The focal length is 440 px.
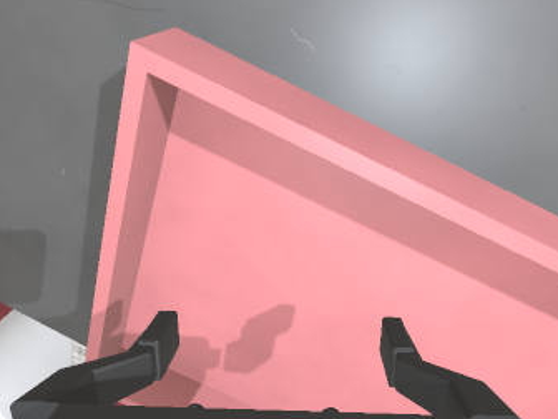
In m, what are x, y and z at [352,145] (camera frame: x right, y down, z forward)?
(0.028, -0.023, 0.164)

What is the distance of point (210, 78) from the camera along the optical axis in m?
0.16

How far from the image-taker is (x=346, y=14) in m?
0.17

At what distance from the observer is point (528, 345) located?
8.59 inches

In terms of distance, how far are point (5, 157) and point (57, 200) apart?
3.4 centimetres

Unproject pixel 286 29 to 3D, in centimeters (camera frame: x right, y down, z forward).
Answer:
(0.4, -7.1, 18.2)

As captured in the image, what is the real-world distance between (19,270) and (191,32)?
0.21 m

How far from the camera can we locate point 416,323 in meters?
0.23

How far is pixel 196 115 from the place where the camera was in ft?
0.68

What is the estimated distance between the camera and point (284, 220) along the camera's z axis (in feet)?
0.73

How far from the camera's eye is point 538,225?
6.69 inches

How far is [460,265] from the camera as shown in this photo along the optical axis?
207 millimetres

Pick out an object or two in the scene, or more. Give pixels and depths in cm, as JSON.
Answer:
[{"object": "tray", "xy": [357, 253], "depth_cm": 22.0}]
